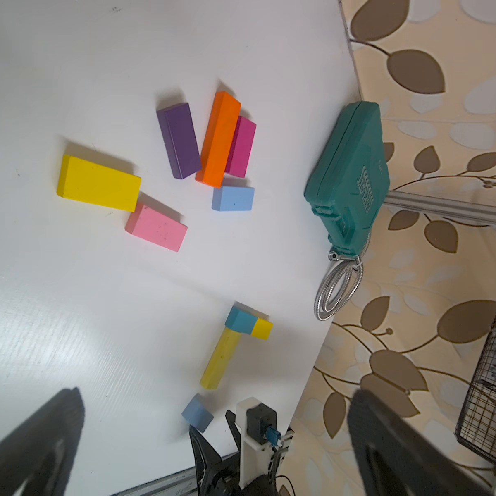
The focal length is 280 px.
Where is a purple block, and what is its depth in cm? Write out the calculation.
Pixel: (177, 126)
Endpoints: (165, 145), (195, 137)
Size in pixels = sqrt((195 - 165)^2 + (145 - 137)^2) = 31 px
True size: about 3.1 cm
Distance = focal length * true size / size in pixels = 280 * 3.1 / 31 = 28.0 cm
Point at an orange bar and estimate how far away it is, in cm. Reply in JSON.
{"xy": [226, 107], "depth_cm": 28.8}
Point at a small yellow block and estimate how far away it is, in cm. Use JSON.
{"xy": [91, 183], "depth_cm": 21.5}
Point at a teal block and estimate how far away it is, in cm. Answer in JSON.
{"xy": [240, 321], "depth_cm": 41.7}
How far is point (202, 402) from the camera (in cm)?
43.0
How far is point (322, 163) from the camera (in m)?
0.459
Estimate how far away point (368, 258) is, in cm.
83.7
